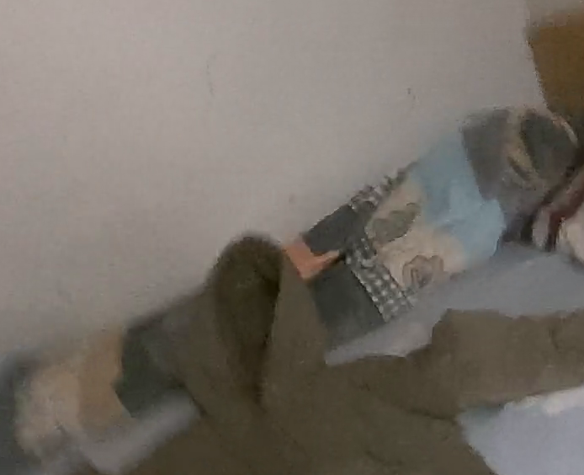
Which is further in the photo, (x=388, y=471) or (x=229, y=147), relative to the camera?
(x=229, y=147)

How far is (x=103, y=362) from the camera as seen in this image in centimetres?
113.3

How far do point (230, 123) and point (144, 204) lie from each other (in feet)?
1.09

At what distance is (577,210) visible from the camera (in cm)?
90.0

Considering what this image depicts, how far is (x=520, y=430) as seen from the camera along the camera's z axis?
0.57 meters

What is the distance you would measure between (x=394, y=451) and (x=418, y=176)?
2.134 ft

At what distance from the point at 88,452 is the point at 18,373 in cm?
40.2

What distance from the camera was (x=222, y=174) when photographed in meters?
1.41

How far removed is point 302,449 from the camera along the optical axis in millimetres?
648

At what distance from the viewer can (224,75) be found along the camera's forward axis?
1.34m

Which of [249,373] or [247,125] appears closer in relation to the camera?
[249,373]

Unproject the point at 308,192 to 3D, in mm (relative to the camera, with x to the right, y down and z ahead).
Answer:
(46, -125, 1426)

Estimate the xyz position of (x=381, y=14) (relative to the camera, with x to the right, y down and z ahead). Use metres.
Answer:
(0.249, -0.616, 1.312)

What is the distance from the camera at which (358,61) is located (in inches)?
52.89

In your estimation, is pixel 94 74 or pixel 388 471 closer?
pixel 388 471

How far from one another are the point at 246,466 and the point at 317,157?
0.93 m

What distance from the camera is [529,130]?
920 millimetres

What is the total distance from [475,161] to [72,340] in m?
1.26

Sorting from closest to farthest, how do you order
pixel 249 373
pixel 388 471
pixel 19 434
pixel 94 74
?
1. pixel 388 471
2. pixel 249 373
3. pixel 19 434
4. pixel 94 74

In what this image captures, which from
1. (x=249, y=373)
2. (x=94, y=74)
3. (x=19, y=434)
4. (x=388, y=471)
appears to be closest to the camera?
(x=388, y=471)

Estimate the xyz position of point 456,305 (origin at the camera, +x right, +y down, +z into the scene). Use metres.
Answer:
(0.319, 0.122, 0.961)

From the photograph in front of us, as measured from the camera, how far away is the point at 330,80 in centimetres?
135.5

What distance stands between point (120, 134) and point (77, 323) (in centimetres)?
59.9
